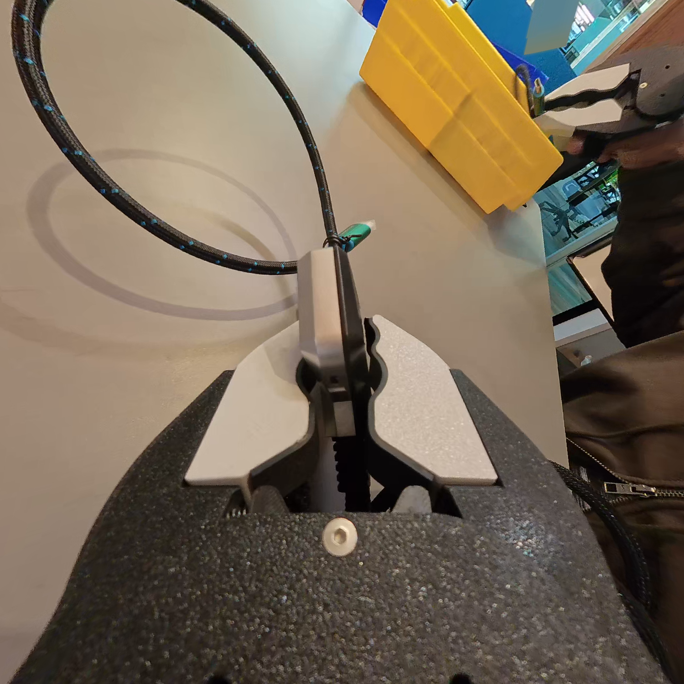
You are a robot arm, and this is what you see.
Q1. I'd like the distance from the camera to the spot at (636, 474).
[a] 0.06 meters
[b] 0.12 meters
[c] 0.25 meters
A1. c

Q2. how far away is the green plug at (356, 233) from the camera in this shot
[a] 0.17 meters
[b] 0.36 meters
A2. a

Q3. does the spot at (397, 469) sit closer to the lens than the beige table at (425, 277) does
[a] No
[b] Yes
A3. b

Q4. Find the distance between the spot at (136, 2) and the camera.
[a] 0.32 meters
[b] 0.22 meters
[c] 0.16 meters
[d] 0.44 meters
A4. b

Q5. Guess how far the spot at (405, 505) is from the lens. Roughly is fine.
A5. 0.06 meters

